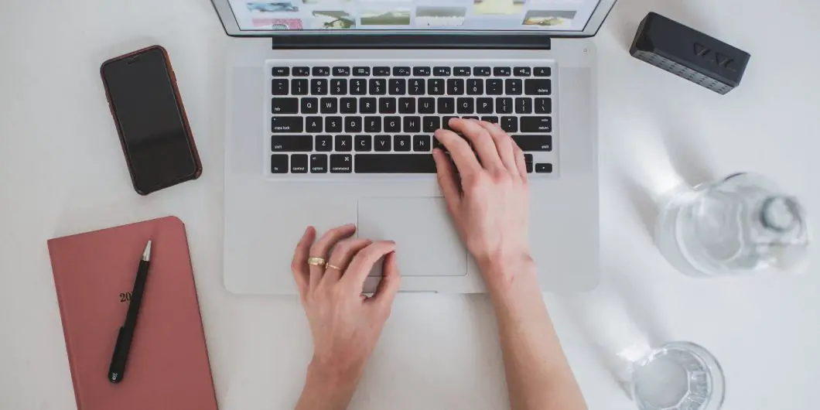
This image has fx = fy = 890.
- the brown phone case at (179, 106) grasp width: 7.1 centimeters
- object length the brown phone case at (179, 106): 13.9 centimeters
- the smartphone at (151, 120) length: 13.9 centimeters
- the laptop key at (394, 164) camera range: 87.7 centimeters
